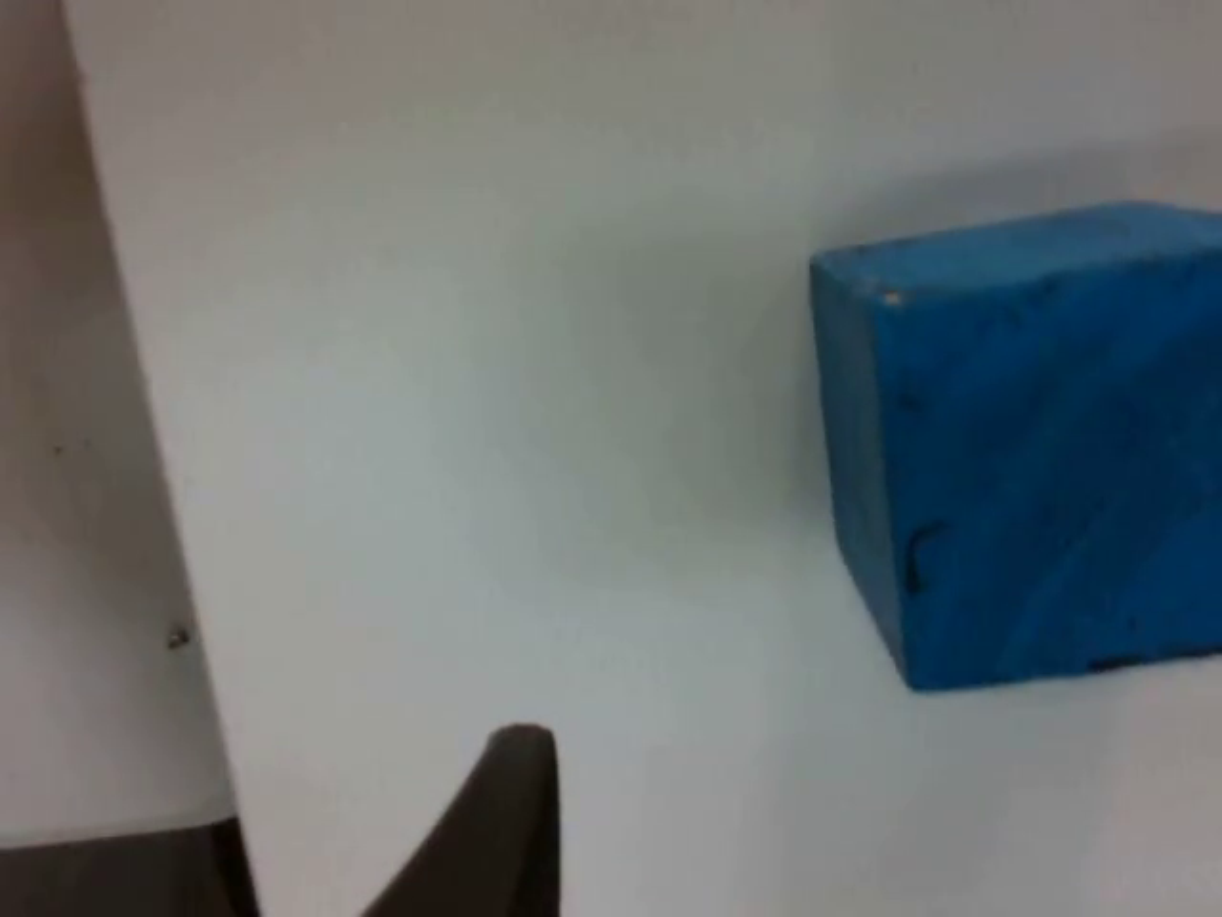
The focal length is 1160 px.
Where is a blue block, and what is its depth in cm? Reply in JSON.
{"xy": [1020, 371], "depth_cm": 13.1}
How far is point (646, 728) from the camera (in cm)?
19.9
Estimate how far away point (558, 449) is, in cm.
18.5
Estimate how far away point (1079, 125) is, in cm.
17.0
